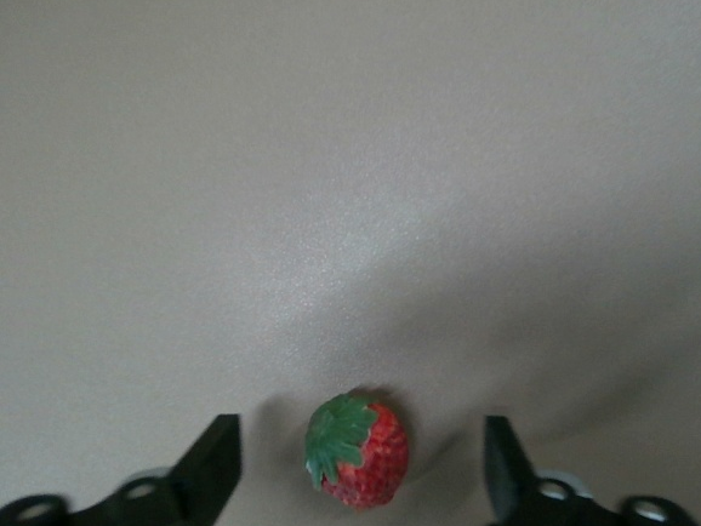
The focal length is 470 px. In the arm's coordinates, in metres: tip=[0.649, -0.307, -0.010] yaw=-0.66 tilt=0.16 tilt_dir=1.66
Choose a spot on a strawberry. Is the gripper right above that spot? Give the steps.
Strawberry: pixel (357, 453)
Where the gripper would land: (362, 431)
Offset right in the image ≈ 0.001 m
Offset up in the image ≈ 0.000 m
Image right, in the arm's axes = (cos(yaw), sin(yaw)) = (cos(-0.66), sin(-0.66)) = (0.790, -0.613)
Image up, in the arm's axes = (-sin(yaw), cos(yaw)) = (0.613, 0.790)
Move = offset right * image right + offset up * image up = 0.001 * (0.790, -0.613) + 0.000 * (0.613, 0.790) = (0.001, -0.001) m
Target = tip + move = (0.649, -0.307) + (0.001, -0.001) = (0.650, -0.308) m
Distance to move = sqrt(0.001^2 + (-0.001)^2) = 0.001 m
Lined up (within 0.02 m)? 0.001 < 0.02, so yes
